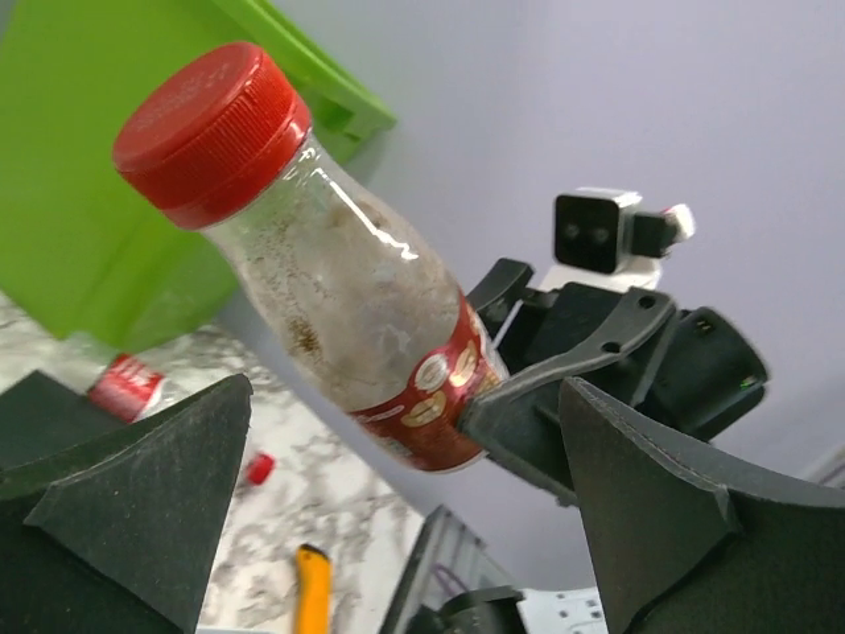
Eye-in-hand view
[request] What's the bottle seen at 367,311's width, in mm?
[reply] 44 mm
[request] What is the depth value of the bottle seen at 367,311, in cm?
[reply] 13.4 cm
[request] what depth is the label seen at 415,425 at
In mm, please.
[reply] 161 mm
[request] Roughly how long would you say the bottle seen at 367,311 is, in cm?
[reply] 11.8 cm
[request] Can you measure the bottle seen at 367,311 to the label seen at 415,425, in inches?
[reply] 1.8 in
